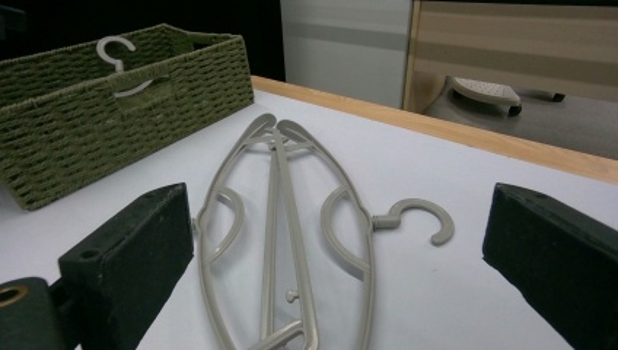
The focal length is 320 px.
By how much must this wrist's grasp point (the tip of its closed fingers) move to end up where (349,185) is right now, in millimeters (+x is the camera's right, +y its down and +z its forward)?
(38, 6, 254)

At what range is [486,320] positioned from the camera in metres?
0.240

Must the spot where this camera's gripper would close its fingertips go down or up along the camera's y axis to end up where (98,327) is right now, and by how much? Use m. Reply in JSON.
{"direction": "down", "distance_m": 0.023}

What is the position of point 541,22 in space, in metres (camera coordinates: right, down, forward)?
(0.835, -0.545, 1.127)

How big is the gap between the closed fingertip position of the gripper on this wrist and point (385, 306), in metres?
0.183

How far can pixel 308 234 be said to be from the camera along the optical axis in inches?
12.77

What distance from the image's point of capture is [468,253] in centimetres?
29.1

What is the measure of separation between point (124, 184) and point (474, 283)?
418 mm

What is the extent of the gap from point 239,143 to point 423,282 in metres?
0.302

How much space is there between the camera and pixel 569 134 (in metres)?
1.491

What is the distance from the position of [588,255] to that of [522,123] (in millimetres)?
1872

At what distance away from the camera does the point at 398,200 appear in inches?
13.93

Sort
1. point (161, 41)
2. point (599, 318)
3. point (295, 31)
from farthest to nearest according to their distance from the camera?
point (295, 31) → point (161, 41) → point (599, 318)

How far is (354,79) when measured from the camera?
1.654m

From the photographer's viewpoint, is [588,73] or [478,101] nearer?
[588,73]

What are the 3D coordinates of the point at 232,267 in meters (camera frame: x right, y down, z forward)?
(-0.071, 0.087, 0.297)

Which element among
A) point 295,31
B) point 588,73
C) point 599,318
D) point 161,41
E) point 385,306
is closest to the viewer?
point 599,318

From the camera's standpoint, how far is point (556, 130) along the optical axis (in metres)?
1.528

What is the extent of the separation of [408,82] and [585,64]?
0.641 metres

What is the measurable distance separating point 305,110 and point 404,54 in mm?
1087

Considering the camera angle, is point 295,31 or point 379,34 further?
point 295,31

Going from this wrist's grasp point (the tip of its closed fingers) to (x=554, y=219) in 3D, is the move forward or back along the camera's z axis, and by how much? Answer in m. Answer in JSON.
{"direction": "back", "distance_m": 0.040}

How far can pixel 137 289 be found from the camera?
6.8 centimetres

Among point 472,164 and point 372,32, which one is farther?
point 372,32

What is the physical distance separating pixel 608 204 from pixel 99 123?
0.592 meters

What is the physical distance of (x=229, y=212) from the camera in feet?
1.182

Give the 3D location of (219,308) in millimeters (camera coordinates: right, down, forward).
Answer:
(-75, 112, 265)
